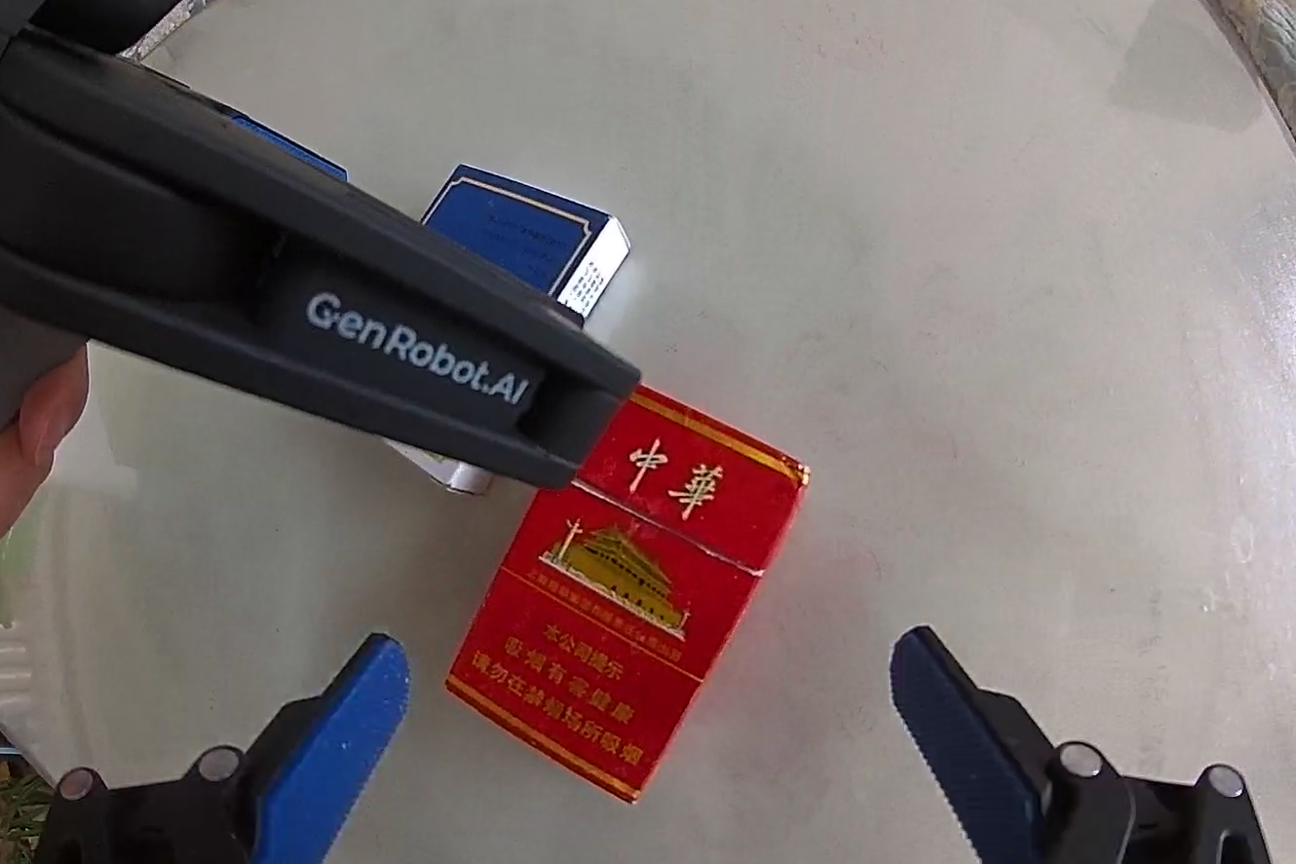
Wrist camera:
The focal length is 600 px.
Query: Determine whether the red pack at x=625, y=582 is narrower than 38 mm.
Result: No.
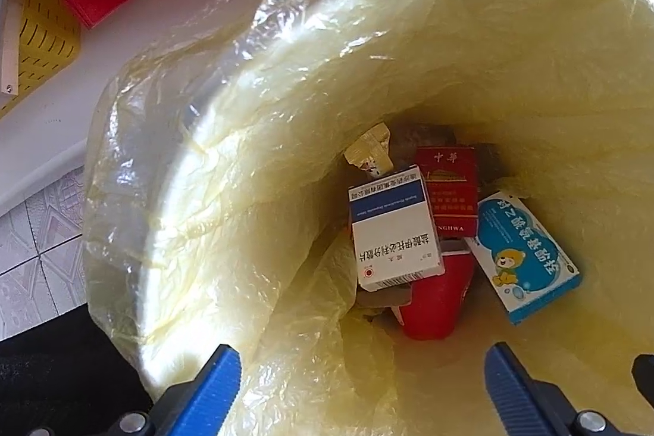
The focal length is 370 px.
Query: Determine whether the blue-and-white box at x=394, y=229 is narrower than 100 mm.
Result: Yes.
